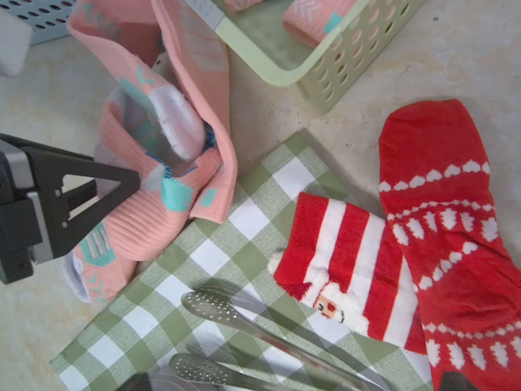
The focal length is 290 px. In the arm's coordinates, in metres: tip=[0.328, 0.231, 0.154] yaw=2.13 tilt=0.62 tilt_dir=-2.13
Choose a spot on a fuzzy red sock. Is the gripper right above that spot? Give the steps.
Fuzzy red sock: at (487, 330)
Where the gripper would land: (347, 304)
Offset right in the image ≈ 0.087 m
Offset up in the image ≈ -0.012 m
Image right, in the arm's axes = (cos(yaw), sin(yaw)) = (cos(2.13), sin(2.13)) = (-0.531, 0.848)
Image up, in the arm's axes = (-sin(yaw), cos(yaw)) = (-0.848, -0.531)
Move = offset right × image right + offset up × image up = 0.087 × (-0.531, 0.848) + (-0.012) × (-0.848, -0.531) = (-0.036, 0.080) m
Target = tip + move = (0.328, 0.231) + (-0.036, 0.080) = (0.292, 0.311) m
Distance to move = √((-0.036)² + 0.080²) = 0.088 m
Lined up (within 0.02 m)? 0.088 ≥ 0.02, so no
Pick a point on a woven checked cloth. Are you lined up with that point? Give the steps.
Woven checked cloth: at (217, 257)
Where the gripper would land: (347, 304)
Offset right in the image ≈ -0.110 m
Offset up in the image ≈ 0.026 m
Image right, in the arm's axes = (cos(yaw), sin(yaw)) = (cos(2.13), sin(2.13)) = (-0.531, 0.848)
Image up, in the arm's axes = (-sin(yaw), cos(yaw)) = (-0.848, -0.531)
Move = offset right × image right + offset up × image up = -0.110 × (-0.531, 0.848) + 0.026 × (-0.848, -0.531) = (0.036, -0.107) m
Target = tip + move = (0.328, 0.231) + (0.036, -0.107) = (0.364, 0.124) m
Distance to move = √(0.036² + (-0.107)²) = 0.113 m
Lined up (within 0.02 m)? 0.113 ≥ 0.02, so no
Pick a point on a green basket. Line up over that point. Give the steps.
Green basket: at (321, 71)
Where the gripper would land: (347, 304)
Offset right in the image ≈ -0.008 m
Offset up in the image ≈ 0.134 m
Image right, in the arm's axes = (cos(yaw), sin(yaw)) = (cos(2.13), sin(2.13)) = (-0.531, 0.848)
Image up, in the arm's axes = (-sin(yaw), cos(yaw)) = (-0.848, -0.531)
Move = offset right × image right + offset up × image up = -0.008 × (-0.531, 0.848) + 0.134 × (-0.848, -0.531) = (-0.109, -0.078) m
Target = tip + move = (0.328, 0.231) + (-0.109, -0.078) = (0.219, 0.153) m
Distance to move = √((-0.109)² + (-0.078)²) = 0.134 m
Lined up to begin with (within 0.02 m)? 0.134 ≥ 0.02, so no
